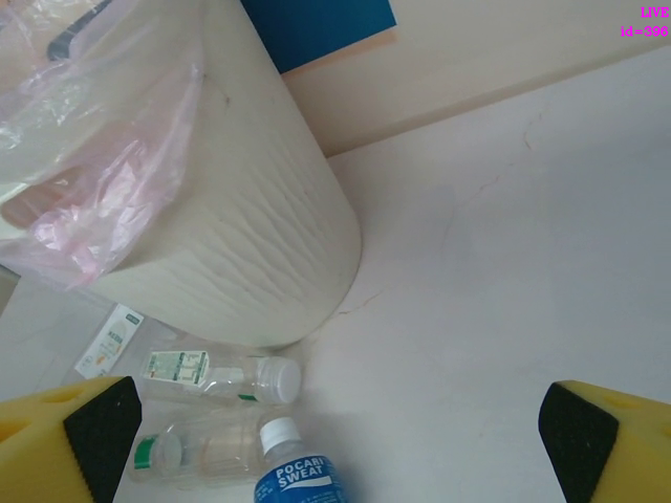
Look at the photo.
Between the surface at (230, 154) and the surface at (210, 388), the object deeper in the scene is the surface at (210, 388).
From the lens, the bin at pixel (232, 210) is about 26.7 centimetres away.
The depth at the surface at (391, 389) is 34.8 centimetres.
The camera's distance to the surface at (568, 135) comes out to 40.1 centimetres.
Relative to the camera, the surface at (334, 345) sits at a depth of 39.3 centimetres.
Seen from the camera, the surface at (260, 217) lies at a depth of 29.0 centimetres.
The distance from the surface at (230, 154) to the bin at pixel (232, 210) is 3.6 centimetres.
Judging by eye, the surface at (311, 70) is 45.0 centimetres from the camera.
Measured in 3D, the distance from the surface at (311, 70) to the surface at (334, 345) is 29.4 centimetres.
